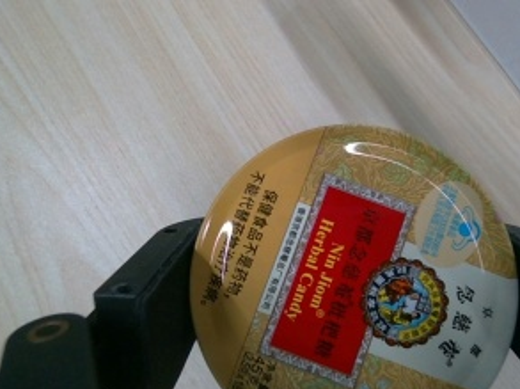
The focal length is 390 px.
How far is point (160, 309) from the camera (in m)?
0.066
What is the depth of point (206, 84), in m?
0.142
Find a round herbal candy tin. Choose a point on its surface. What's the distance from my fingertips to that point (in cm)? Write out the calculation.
Where the fingertips would meet: pixel (336, 235), depth ≈ 11.2 cm
Round herbal candy tin: pixel (355, 293), depth ≈ 7.1 cm
Ahead = object depth − fingertip depth = 7.1 − 11.2 = -4.1 cm
Right of the fingertips ≈ 0.0 cm
Down from the fingertips ≈ 0.8 cm
Distance = √(ahead² + right² + down²) = √((-4.1)² + 0.0² + 0.8²) = 4.2 cm
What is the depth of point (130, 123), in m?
0.139
